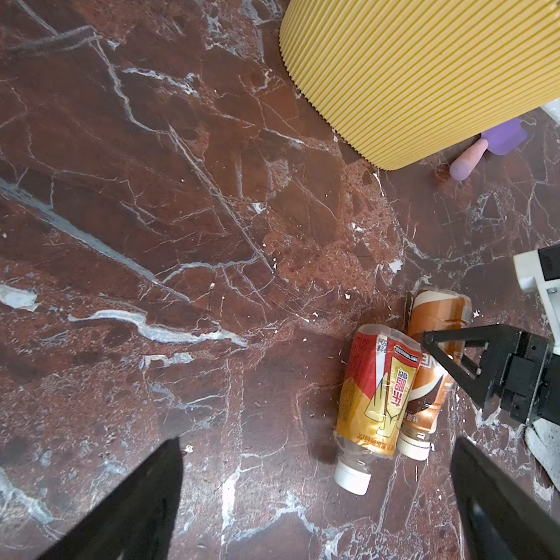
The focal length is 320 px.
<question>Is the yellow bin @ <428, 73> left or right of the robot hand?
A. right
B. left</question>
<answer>A. right</answer>
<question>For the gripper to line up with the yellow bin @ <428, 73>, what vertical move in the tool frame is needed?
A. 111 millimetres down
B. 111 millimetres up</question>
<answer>B. 111 millimetres up</answer>
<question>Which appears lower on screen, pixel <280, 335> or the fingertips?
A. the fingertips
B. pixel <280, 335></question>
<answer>A. the fingertips</answer>
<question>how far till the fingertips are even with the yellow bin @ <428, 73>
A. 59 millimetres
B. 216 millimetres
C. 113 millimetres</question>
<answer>B. 216 millimetres</answer>
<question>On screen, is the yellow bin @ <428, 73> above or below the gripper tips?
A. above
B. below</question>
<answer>A. above</answer>
